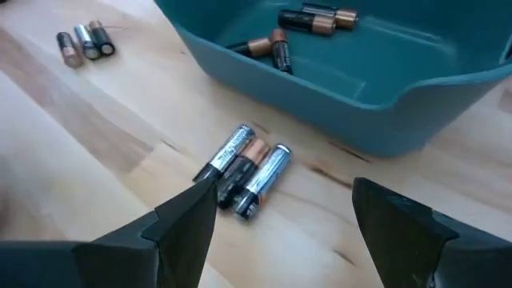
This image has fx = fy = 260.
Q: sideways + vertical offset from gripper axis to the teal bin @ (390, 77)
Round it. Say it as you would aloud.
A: Right: three inches / up: one inch.
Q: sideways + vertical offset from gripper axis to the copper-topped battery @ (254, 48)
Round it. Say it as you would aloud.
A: Left: one inch / up: two inches.
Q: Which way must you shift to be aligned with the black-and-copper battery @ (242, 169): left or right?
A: Left.
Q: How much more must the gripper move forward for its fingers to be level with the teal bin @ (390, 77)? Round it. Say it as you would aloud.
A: Four inches.
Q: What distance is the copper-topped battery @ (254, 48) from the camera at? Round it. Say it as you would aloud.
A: Eight inches.
